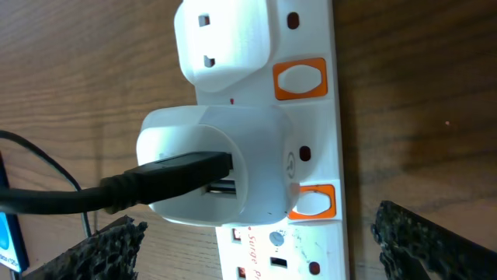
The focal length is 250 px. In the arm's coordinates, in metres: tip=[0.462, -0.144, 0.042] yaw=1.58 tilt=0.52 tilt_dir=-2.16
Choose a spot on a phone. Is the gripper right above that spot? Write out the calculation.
Phone: at (12, 249)
Going straight down, the gripper lands at: (245, 231)
Error right in the picture ≈ -0.349 m
Error up in the picture ≈ -0.135 m
Picture right, in the arm's axes = (cos(yaw), sin(yaw)) = (cos(1.58), sin(1.58)) = (-0.009, 1.000)
Picture up, in the arm's axes = (-sin(yaw), cos(yaw)) = (-1.000, -0.009)
Move = error right × picture right + error up × picture up = -0.349 × (-0.009, 1.000) + (-0.135) × (-1.000, -0.009) = (0.138, -0.348) m
Goal = tip + move = (0.462, -0.144) + (0.138, -0.348) = (0.600, -0.492) m
Length of the move = √(0.138² + (-0.348)²) = 0.374 m
Lined up (within 0.02 m)? 0.374 ≥ 0.02, so no
